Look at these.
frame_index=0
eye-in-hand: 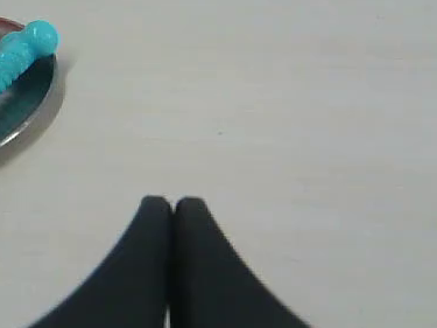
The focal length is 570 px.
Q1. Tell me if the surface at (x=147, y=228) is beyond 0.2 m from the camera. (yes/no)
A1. no

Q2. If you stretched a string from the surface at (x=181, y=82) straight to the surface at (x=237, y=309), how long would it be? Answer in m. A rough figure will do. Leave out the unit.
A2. 0.41

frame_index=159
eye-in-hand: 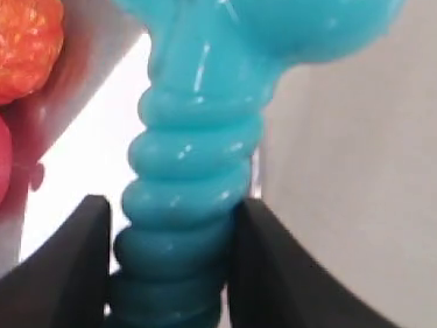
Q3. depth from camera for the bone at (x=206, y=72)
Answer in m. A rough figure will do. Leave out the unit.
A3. 0.11

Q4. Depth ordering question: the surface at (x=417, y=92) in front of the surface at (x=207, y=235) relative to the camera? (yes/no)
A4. no

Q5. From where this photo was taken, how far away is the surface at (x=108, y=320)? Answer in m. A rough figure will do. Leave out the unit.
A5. 0.12

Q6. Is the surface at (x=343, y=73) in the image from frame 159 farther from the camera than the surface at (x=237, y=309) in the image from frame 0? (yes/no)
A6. yes

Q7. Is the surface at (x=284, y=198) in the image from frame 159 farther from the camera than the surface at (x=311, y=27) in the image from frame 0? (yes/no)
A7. no

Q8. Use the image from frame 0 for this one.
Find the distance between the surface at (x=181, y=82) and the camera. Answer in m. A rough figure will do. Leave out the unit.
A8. 0.48

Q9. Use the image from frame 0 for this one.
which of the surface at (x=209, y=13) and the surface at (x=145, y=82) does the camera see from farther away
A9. surface at (x=209, y=13)

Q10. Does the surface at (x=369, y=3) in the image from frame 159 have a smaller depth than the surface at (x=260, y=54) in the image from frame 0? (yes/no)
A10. yes

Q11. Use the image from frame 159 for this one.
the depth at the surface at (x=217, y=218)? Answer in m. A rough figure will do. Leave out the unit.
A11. 0.11

